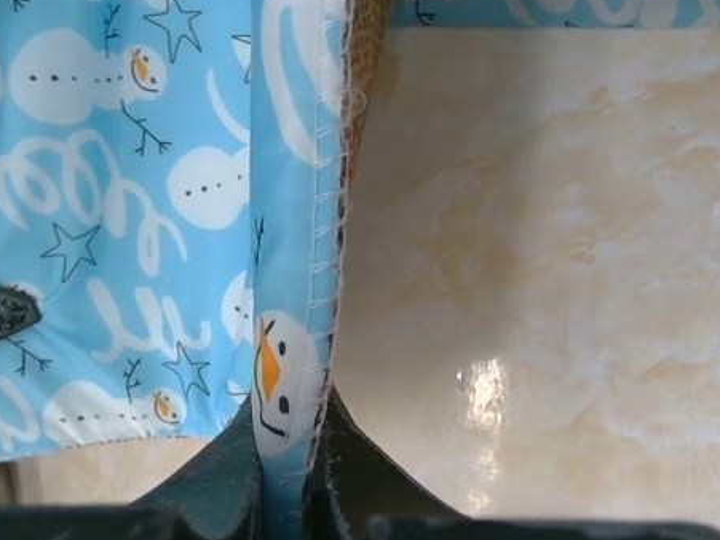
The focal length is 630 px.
What is the true 3D distance from the surface at x=526, y=417 to the surface at x=431, y=152? Answer: approx 104 mm
Camera distance of the surface at x=122, y=79? Answer: About 237 mm.
How far away does the surface at x=526, y=374 sit from the point where this was shot? Answer: It's roughly 233 mm from the lens.
What is the depth value of the surface at x=526, y=417? Answer: I'd estimate 234 mm.
How far is the surface at x=122, y=79 away from the surface at x=577, y=430? Answer: Somewhere around 214 mm.
What depth would a depth sensor at the camera report for the surface at x=166, y=400? Answer: Close to 265 mm.
